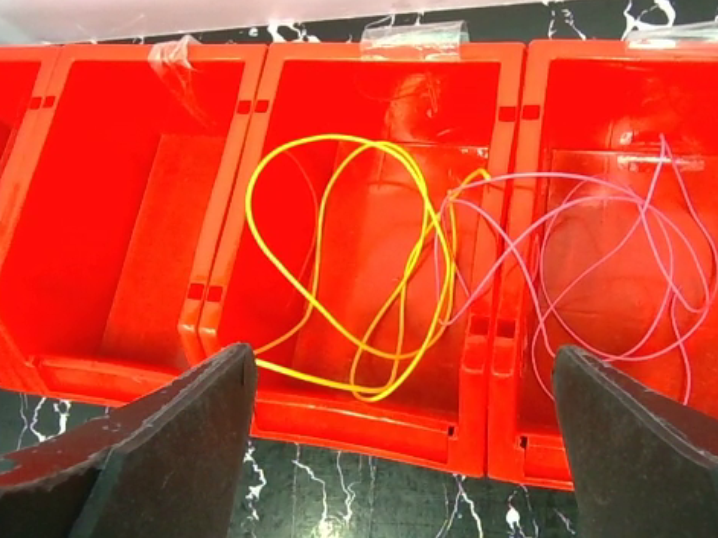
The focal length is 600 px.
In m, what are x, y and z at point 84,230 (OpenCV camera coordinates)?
(-0.149, -0.021, 0.338)

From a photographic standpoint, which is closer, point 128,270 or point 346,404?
point 346,404

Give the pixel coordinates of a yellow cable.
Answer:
(255, 215)

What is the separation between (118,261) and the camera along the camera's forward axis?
364 mm

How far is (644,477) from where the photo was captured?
88 mm

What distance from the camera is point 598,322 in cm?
27.7

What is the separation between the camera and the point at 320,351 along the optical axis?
31.5 centimetres

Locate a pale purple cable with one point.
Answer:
(711,276)

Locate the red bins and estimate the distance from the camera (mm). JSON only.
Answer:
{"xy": [374, 421], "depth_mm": 255}

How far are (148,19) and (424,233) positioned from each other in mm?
243

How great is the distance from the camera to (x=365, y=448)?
263 mm

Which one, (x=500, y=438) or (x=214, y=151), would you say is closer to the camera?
(x=500, y=438)

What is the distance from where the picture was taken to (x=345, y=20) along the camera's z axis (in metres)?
0.38

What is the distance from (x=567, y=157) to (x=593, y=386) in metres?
0.21

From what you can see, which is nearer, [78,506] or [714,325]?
[78,506]

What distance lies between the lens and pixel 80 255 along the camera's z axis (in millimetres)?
336

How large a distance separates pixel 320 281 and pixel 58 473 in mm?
253

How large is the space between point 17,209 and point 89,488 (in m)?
0.27

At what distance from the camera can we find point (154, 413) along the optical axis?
0.10 m

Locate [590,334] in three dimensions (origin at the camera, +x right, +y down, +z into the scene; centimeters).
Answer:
(11.1, 3.1, 27.6)
